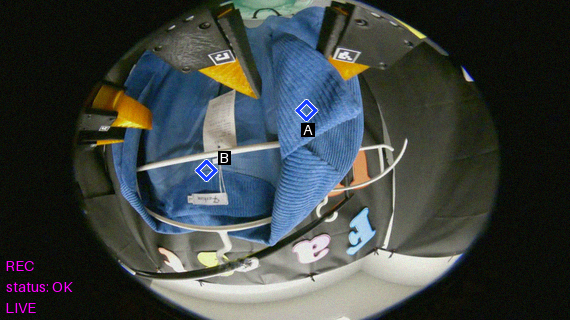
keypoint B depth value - 13.7 cm.
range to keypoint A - 8.7 cm.
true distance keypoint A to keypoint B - 12.3 cm.
